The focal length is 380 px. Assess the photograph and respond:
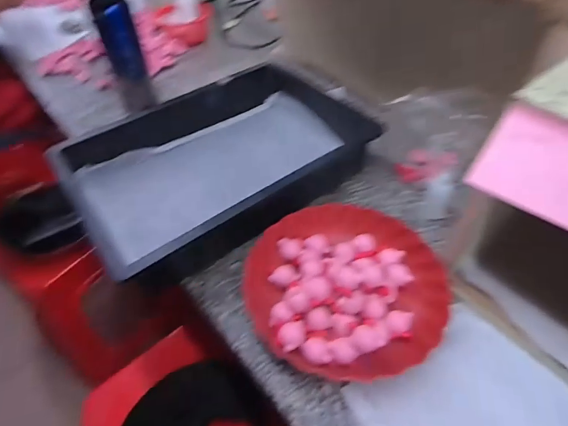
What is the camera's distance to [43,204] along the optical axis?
1084mm

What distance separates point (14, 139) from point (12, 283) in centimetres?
49.2

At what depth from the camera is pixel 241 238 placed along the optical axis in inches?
26.60

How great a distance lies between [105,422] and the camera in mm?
726

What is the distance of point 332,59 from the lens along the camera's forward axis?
1050 millimetres

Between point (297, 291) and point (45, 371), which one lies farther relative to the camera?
point (45, 371)

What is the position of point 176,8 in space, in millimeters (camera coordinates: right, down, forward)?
(-303, -576, 1066)

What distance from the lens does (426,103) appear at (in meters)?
0.637

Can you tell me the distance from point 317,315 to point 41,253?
0.956 meters

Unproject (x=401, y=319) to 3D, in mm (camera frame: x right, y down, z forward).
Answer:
(141, 128, 463)

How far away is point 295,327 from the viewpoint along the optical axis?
17.79 inches

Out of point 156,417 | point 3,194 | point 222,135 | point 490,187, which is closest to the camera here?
point 490,187

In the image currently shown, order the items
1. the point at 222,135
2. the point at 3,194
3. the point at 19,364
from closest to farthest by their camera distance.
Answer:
the point at 222,135 → the point at 19,364 → the point at 3,194

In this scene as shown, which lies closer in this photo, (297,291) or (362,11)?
(297,291)

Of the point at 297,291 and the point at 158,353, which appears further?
the point at 158,353

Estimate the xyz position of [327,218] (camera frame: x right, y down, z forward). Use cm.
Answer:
(6.1, 0.8, 54.1)

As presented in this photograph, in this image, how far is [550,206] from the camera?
12.10 inches

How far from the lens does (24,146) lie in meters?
1.291

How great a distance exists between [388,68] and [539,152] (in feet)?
2.526

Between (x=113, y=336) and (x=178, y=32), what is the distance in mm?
873

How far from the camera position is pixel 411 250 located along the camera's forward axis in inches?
20.52

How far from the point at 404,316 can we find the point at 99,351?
3.284ft
